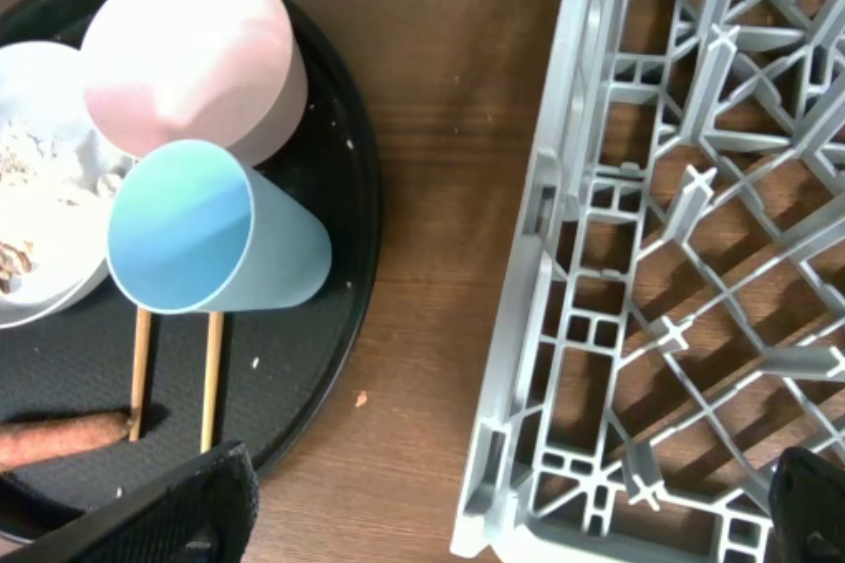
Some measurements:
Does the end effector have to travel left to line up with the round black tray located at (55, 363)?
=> yes
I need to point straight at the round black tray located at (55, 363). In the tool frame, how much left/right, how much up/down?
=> left: 28.3 cm, then down: 11.7 cm
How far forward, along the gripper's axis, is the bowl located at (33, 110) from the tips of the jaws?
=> 30.6 cm
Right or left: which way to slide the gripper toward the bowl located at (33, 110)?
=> left
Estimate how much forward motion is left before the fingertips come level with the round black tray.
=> 20.7 cm
